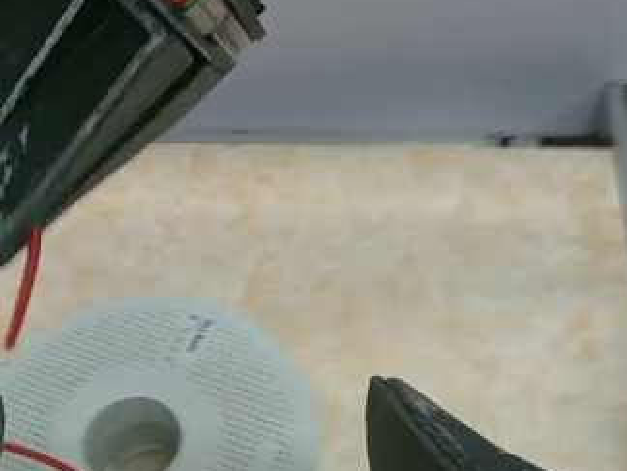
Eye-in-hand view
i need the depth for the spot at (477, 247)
Roughly 0.620 m from the viewpoint.

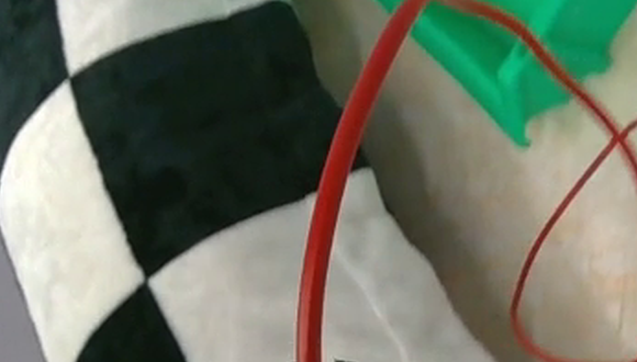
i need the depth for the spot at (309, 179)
Roughly 0.461 m from the viewpoint.

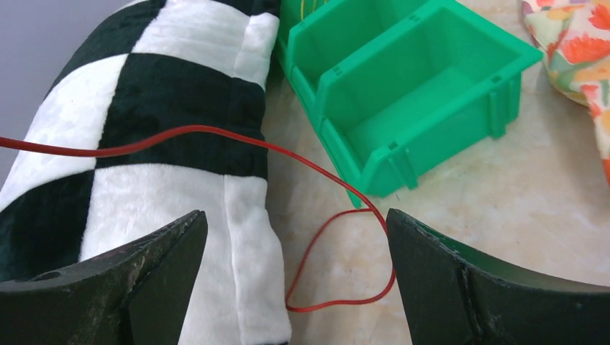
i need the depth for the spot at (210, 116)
Roughly 0.310 m from the viewpoint.

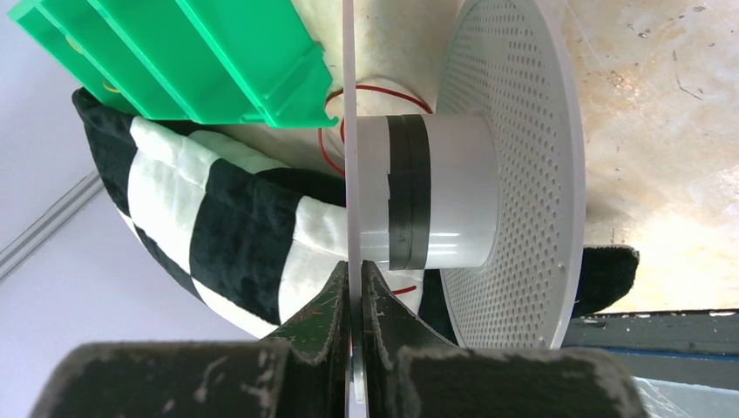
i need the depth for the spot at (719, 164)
Roughly 0.205 m from the viewpoint.

